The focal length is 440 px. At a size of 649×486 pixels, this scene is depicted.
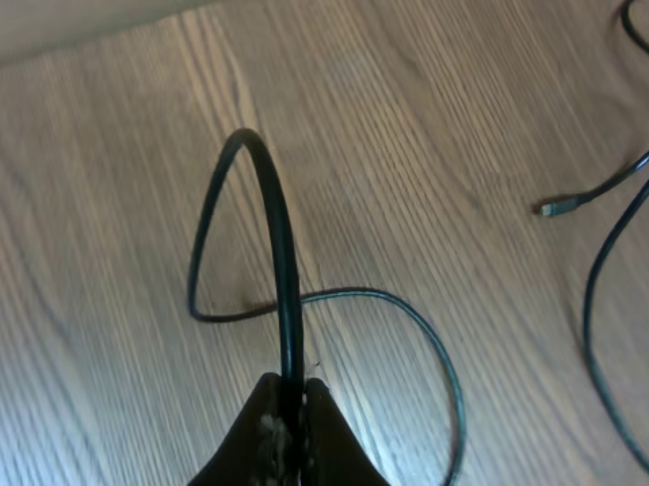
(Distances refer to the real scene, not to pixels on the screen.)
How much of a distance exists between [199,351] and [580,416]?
249 millimetres

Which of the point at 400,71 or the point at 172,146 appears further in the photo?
the point at 400,71

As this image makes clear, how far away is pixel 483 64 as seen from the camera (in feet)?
1.09

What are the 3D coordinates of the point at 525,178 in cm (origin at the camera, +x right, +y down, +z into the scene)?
(14.1, -4.6, 31.8)

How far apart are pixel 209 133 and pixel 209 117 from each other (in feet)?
0.04

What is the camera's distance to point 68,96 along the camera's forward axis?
0.29 metres

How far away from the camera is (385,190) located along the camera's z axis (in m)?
0.30

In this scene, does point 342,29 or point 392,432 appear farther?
point 342,29

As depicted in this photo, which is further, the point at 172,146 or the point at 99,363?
the point at 172,146

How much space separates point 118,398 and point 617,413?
31.9 cm

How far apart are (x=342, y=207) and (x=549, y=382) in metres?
0.18

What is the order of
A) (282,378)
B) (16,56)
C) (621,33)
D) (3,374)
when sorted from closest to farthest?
(282,378)
(3,374)
(16,56)
(621,33)

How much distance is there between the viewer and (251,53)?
31.3 centimetres

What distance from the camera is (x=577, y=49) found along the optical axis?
1.125 feet

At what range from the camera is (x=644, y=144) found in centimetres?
33.4

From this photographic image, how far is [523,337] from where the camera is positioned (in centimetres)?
29.8

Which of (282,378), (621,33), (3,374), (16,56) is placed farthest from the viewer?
(621,33)

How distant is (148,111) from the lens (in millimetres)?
297

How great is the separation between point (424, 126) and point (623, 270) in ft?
0.56

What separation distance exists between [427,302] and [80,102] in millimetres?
272

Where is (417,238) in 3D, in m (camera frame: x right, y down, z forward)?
(0.063, -0.003, 0.302)

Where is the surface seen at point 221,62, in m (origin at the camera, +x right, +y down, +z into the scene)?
(-0.073, -0.128, 0.309)

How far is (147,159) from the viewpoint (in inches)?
11.44
